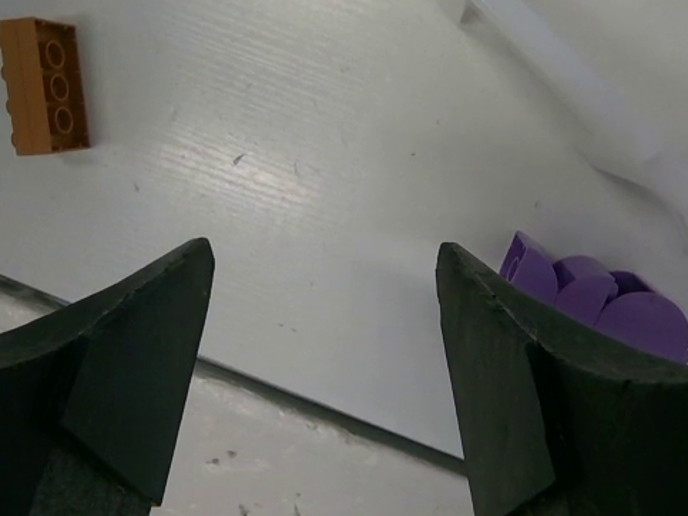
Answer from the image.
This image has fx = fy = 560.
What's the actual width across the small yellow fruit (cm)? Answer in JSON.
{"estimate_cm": null}
The orange brick, length end to end (cm)? Answer in JSON.
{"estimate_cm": 6}
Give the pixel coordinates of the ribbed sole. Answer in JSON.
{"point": null}
